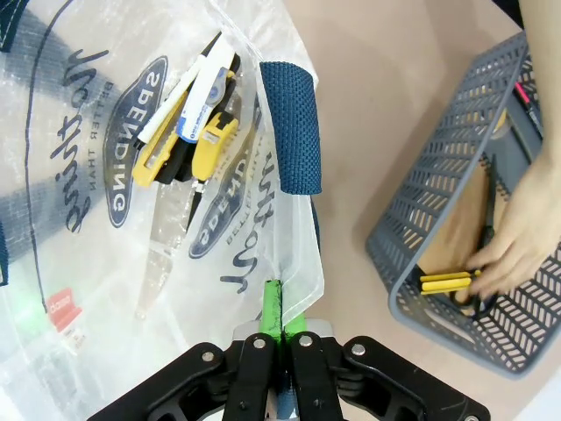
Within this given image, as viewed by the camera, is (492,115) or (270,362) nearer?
(270,362)

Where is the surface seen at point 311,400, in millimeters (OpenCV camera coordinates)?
(8, 48, 74)

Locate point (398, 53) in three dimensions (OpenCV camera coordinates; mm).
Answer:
(117, -162, 270)

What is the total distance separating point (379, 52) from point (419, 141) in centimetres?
9.8

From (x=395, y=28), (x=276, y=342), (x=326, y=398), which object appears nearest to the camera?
(x=326, y=398)

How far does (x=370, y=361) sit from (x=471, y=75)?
0.29 metres

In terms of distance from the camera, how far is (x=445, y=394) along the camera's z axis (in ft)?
0.24

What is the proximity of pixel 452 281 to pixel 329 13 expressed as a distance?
11.61 inches

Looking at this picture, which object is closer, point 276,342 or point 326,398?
point 326,398

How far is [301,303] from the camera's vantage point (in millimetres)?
119

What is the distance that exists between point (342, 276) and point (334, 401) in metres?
0.26

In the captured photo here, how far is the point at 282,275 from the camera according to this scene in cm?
13.8

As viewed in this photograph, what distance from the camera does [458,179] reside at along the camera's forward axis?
19.4 cm

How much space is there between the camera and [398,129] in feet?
0.95

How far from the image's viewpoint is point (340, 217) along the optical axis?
12.24 inches

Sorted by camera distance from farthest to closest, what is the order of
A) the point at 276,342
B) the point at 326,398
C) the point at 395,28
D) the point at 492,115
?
the point at 395,28 → the point at 492,115 → the point at 276,342 → the point at 326,398

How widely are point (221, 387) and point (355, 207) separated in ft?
0.80

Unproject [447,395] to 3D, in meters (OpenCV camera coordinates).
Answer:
(0.048, 0.051, 0.072)

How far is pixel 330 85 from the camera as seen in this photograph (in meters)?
0.28

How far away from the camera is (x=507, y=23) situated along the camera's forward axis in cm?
24.6

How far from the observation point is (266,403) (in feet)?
0.25

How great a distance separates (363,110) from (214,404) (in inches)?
10.70

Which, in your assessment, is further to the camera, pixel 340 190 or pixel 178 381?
pixel 340 190
